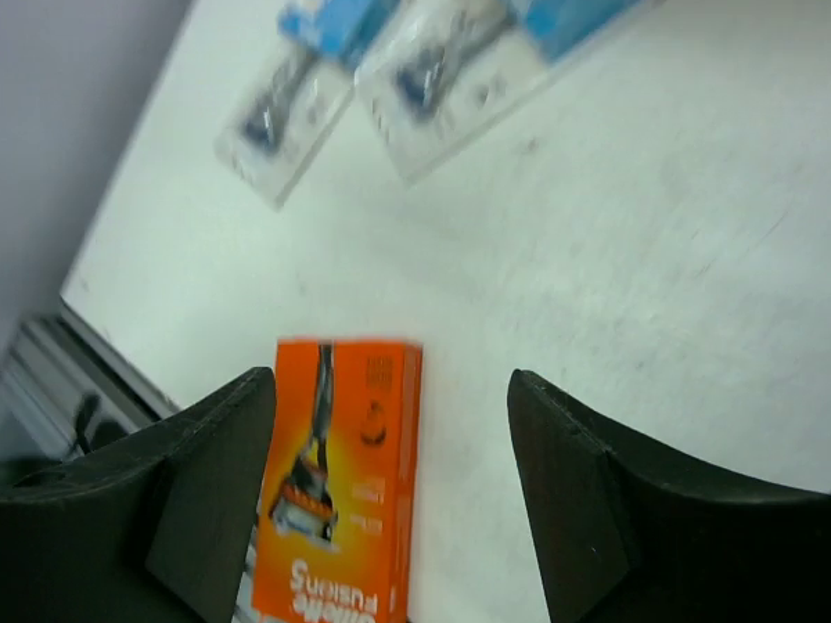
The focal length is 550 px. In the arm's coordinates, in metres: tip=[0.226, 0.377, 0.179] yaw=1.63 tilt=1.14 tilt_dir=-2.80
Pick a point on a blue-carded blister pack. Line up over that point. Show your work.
Blue-carded blister pack: at (337, 14)
Where the gripper would land: (551, 393)
Gap right in the picture ≈ -0.141 m
Gap up in the picture ≈ 0.284 m
Picture right, in the arm's axes = (cos(yaw), sin(yaw)) = (cos(1.63), sin(1.63)) = (-0.059, 0.998)
Picture up, in the arm's axes = (-sin(yaw), cos(yaw)) = (-0.998, -0.059)
Move = gap right × picture right + gap up × picture up = -0.141 × (-0.059, 0.998) + 0.284 × (-0.998, -0.059) = (-0.275, -0.157) m
Goal = tip + move = (0.226, 0.377) + (-0.275, -0.157) = (-0.049, 0.220) m
Length of the move = √((-0.275)² + (-0.157)²) = 0.317 m
Lined up already (within 0.02 m)? 0.317 ≥ 0.02, so no
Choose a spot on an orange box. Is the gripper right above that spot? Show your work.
Orange box: at (341, 468)
Where the gripper would land: (551, 393)
Gap right in the picture ≈ -0.122 m
Gap up in the picture ≈ -0.045 m
Picture right, in the arm's axes = (cos(yaw), sin(yaw)) = (cos(1.63), sin(1.63)) = (-0.059, 0.998)
Picture up, in the arm's axes = (-sin(yaw), cos(yaw)) = (-0.998, -0.059)
Move = gap right × picture right + gap up × picture up = -0.122 × (-0.059, 0.998) + (-0.045) × (-0.998, -0.059) = (0.052, -0.119) m
Goal = tip + move = (0.226, 0.377) + (0.052, -0.119) = (0.278, 0.258) m
Length of the move = √(0.052² + (-0.119)²) = 0.130 m
Lined up (within 0.02 m)? 0.130 ≥ 0.02, so no
